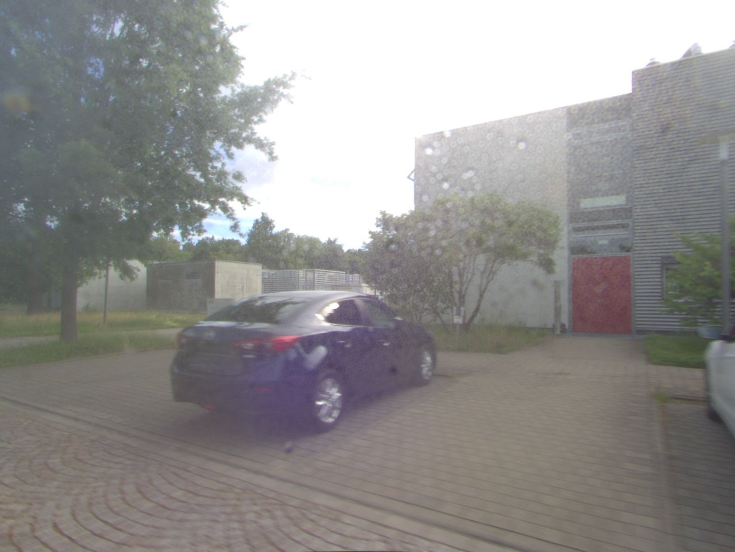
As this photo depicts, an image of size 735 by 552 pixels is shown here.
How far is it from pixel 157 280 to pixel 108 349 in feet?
94.6

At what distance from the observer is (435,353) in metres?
7.34

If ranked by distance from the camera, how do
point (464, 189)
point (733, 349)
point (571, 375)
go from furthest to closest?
point (464, 189) > point (571, 375) > point (733, 349)

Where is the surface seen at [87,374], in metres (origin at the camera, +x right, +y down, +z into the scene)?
(-5.04, 1.69, 7.93)

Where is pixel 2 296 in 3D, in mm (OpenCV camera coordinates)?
(-39904, 2095, 48159)

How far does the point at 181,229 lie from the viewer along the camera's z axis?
574 inches

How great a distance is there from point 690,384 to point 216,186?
33.8 ft

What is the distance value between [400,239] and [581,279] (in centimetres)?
841

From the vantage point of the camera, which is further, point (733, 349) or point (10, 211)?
point (10, 211)

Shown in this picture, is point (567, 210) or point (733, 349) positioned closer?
point (733, 349)

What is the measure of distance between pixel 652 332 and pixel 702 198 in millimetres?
4285

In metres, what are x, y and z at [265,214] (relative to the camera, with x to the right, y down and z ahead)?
(-14.73, -8.43, 64.52)

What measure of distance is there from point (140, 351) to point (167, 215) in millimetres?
3572

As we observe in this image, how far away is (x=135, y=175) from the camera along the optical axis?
10.1 meters

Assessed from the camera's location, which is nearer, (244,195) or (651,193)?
(244,195)

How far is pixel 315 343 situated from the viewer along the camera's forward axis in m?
4.65

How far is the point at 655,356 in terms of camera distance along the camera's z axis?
362 inches

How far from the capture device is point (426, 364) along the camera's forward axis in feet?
23.0

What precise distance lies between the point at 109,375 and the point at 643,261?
51.3 feet

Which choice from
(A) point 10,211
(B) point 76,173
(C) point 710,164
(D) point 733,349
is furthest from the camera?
(C) point 710,164

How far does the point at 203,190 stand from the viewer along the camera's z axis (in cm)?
1092

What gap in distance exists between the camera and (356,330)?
543 centimetres

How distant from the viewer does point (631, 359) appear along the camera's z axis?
9461 mm
